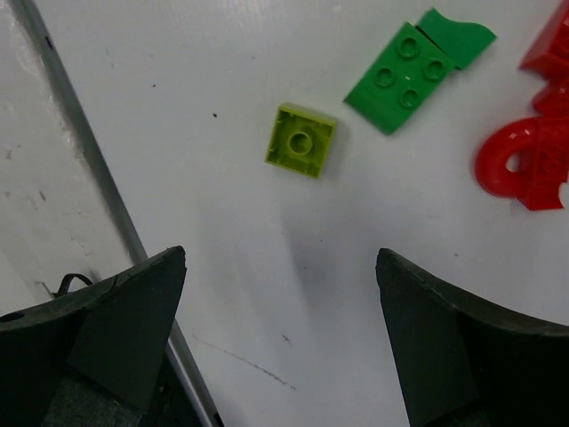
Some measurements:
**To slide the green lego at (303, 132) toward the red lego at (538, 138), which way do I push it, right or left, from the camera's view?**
right

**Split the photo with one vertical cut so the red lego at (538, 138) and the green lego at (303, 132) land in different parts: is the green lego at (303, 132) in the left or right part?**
left

